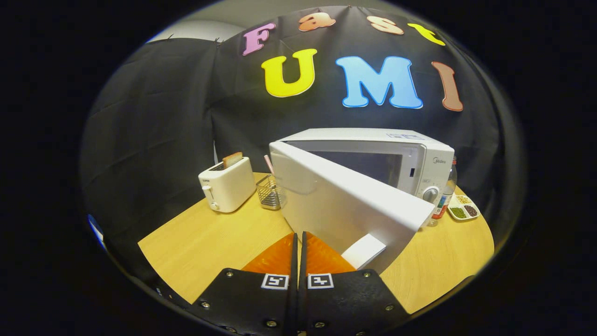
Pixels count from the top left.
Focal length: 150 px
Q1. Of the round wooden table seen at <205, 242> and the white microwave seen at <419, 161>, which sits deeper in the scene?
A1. The round wooden table.

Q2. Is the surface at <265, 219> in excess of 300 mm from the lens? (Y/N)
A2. Y.

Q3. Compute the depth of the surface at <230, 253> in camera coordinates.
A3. 312 mm.

